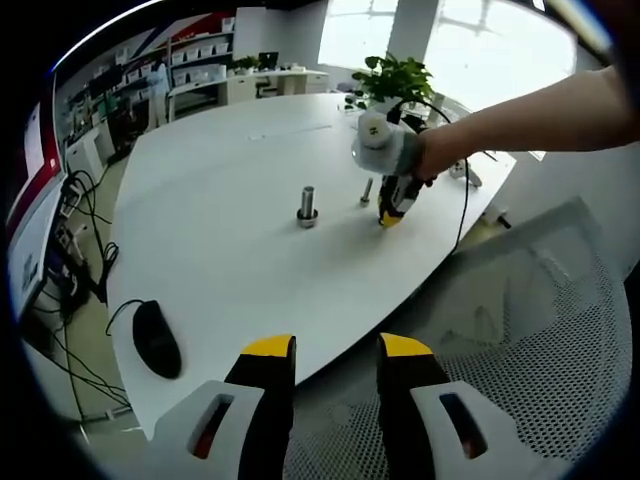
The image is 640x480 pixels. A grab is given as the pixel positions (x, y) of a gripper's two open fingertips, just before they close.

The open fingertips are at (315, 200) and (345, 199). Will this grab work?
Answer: No

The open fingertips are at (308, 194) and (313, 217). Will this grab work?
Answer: Yes

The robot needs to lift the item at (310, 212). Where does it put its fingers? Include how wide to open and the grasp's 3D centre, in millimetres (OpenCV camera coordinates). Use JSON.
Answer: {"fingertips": [[288, 207], [326, 204]], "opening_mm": 60, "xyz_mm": [-40, -58, 326]}

